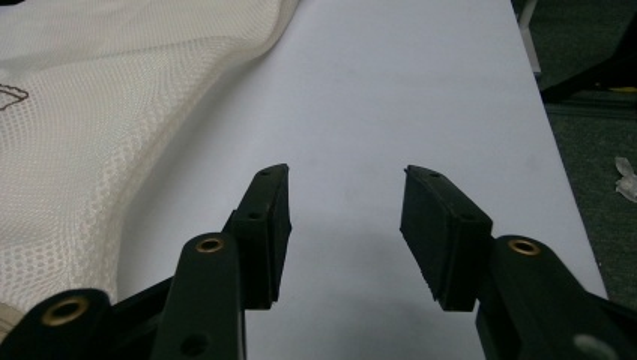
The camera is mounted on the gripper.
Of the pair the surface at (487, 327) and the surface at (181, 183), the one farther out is the surface at (181, 183).
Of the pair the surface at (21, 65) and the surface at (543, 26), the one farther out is the surface at (543, 26).
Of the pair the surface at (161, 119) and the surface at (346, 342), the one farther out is the surface at (161, 119).
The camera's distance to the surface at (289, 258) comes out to 147 millimeters.
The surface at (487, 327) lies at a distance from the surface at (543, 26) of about 1811 millimeters.
